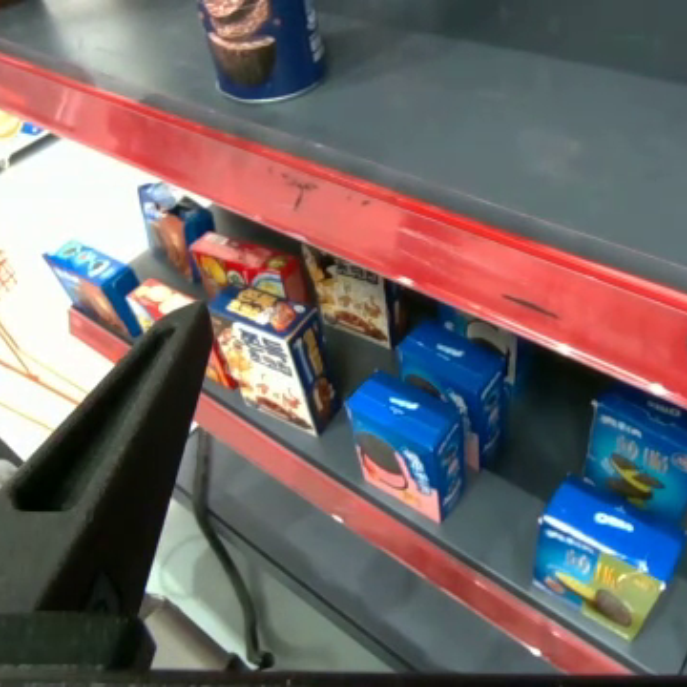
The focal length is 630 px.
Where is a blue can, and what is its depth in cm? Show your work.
Pixel: (264, 37)
Edges: (210, 51), (323, 51)
Span in the image = 323 - 210 = 113 px
Real span ≈ 6.3 cm
Distance = focal length × real span / span in the image = 630 × 6.3 / 113 = 35.1 cm
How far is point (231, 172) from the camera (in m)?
0.352
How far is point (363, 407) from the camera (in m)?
0.546
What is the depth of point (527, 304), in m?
0.272
